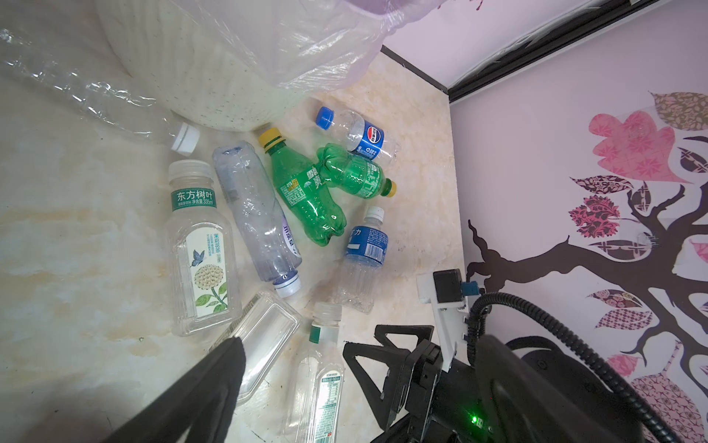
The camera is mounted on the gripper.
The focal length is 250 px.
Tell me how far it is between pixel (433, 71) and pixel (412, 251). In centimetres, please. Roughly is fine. I get 49 centimetres.
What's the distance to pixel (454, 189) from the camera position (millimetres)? About 693 millimetres from the camera.
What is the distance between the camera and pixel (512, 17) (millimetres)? It's roughly 567 millimetres from the lens.
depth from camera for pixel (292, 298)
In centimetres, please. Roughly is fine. The depth is 35 centimetres.
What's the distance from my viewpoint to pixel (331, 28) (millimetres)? Somewhere near 139 millimetres.
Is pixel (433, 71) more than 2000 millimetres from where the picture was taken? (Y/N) N
